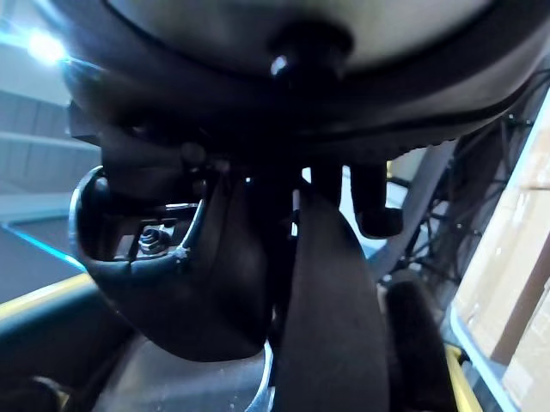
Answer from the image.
### So which is further, pixel (314, 263) or pixel (63, 318)?
Pixel (63, 318)

### In the actual world, pixel (406, 318) is how far from pixel (369, 273) in millimetres?
Around 17 millimetres

### Of pixel (518, 280) and pixel (330, 285), which one is farther from the camera?
Pixel (518, 280)

### What's the spatial distance between pixel (63, 318) and pixel (518, 280) in millimetres?
Around 553 millimetres

### Taking depth into account, what's the distance between pixel (115, 242) and pixel (330, 285) in millimetres?
Around 52 millimetres

### Would you say pixel (369, 273) lies more than 30 millimetres from where the camera is? Yes or no?
Yes

### depth from camera for pixel (115, 242)
Measure in millimetres.
Around 61 millimetres

